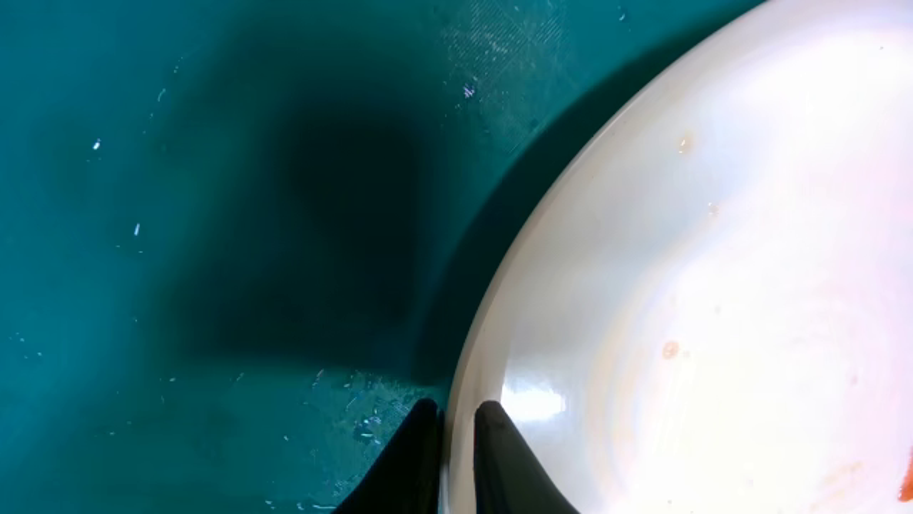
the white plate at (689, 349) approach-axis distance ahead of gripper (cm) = 1.6
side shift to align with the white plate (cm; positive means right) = +5.4
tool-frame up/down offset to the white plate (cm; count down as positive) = -0.7
